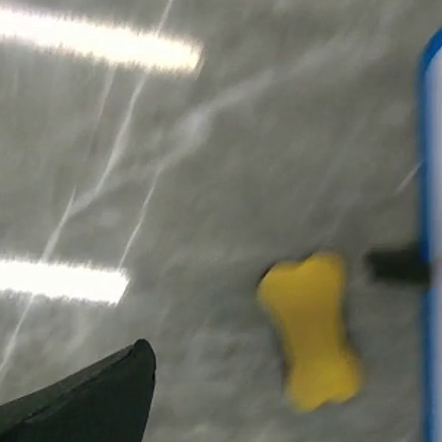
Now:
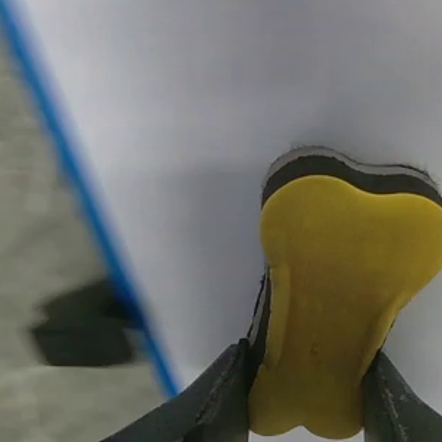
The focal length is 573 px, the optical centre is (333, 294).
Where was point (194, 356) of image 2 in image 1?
out of view
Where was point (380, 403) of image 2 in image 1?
on the gripper
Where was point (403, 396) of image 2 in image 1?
on the gripper
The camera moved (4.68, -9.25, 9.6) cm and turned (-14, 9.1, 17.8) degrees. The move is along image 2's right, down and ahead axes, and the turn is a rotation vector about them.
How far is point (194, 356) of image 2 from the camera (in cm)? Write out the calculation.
Same point in image 1: out of view, so can't triangulate
Depth: about 16.8 cm
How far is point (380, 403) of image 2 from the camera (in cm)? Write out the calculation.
Same point in image 1: it moves with the camera, so can't triangulate
Depth: about 11.1 cm
